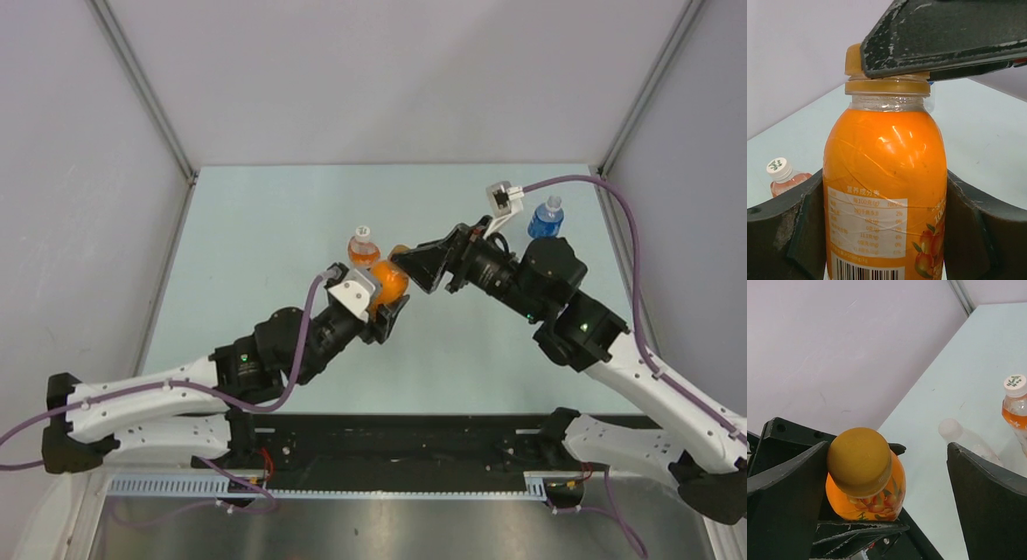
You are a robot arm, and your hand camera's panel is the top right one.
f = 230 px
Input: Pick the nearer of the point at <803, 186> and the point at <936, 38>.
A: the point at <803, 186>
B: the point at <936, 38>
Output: B: the point at <936, 38>
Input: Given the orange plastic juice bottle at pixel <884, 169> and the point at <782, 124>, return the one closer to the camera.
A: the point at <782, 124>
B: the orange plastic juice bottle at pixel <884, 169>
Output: B: the orange plastic juice bottle at pixel <884, 169>
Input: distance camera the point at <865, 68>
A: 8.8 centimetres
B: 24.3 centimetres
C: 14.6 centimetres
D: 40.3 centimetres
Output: A: 8.8 centimetres
